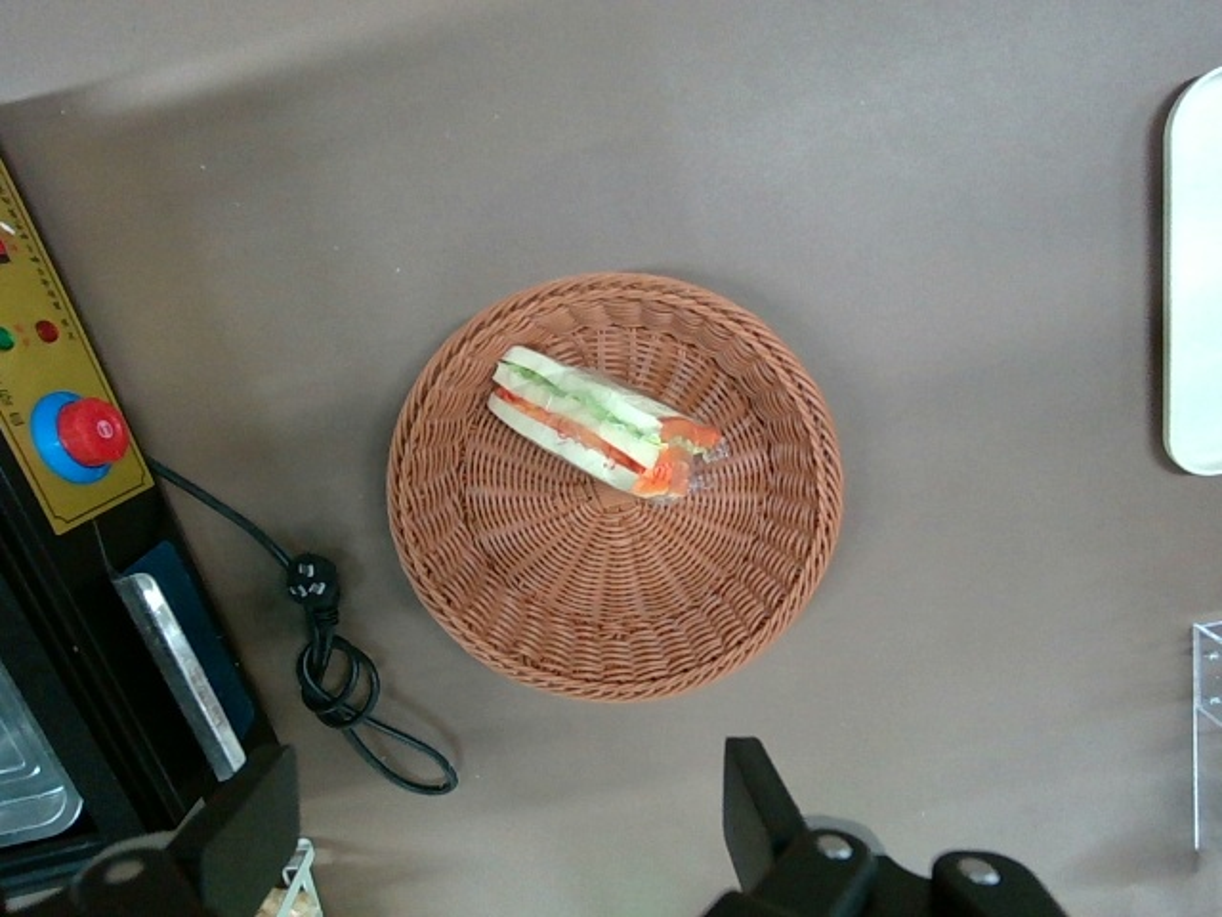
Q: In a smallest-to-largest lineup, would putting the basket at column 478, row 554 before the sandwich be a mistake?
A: yes
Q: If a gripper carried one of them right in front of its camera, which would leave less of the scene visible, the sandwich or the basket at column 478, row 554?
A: the basket
